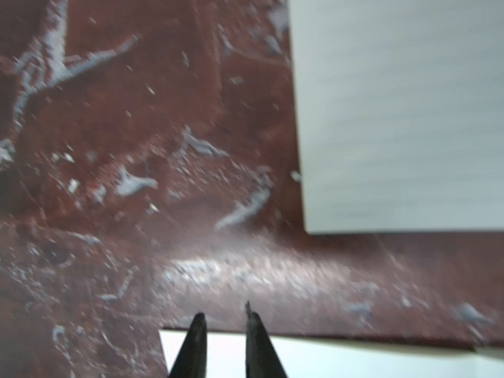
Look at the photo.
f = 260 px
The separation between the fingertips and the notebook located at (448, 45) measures 121 millimetres.
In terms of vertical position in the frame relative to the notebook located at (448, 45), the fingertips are further down.
